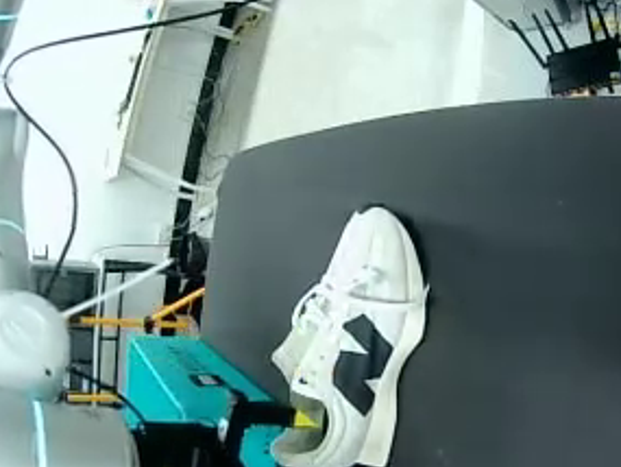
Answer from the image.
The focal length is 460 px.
> i need the depth for the spot at column 131, row 358
Measure in mm. Roughly is fine.
~890 mm.
> How far off is the spot at column 245, row 262 from whoever took this picture? Measure in mm. Roughly is fine.
~820 mm.
> how much further is the spot at column 110, row 112 than the spot at column 168, row 465 from the cam
Measure in mm. Roughly is fine.
~2767 mm.
> Quick one: depth of the spot at column 90, row 1? Measure in mm. Roughly is fine.
~2942 mm.
> Find the distance between the spot at column 168, row 465 and the spot at column 90, row 1. Measure in mm. Roughly is fine.
~3683 mm.
